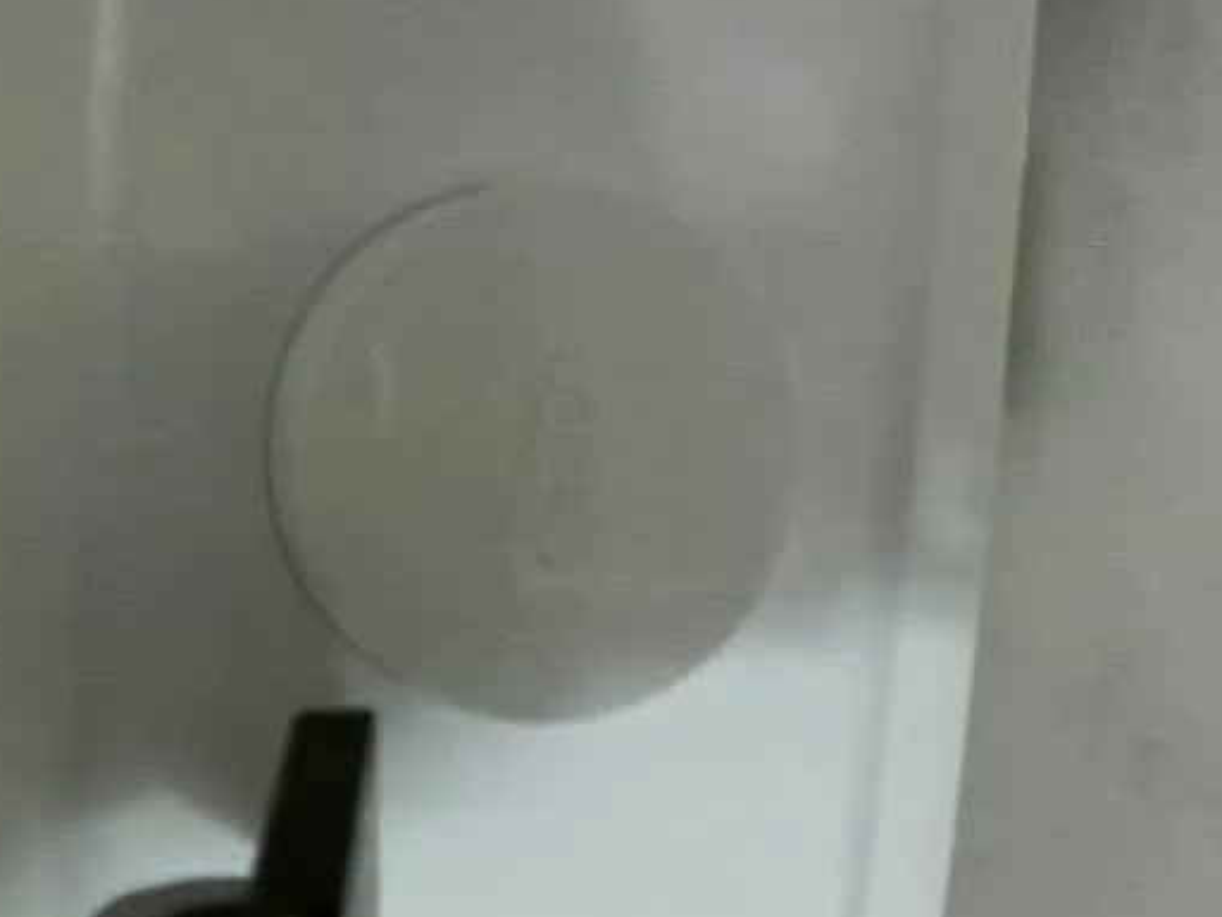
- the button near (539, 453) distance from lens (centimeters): 17.5
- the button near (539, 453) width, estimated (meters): 0.053
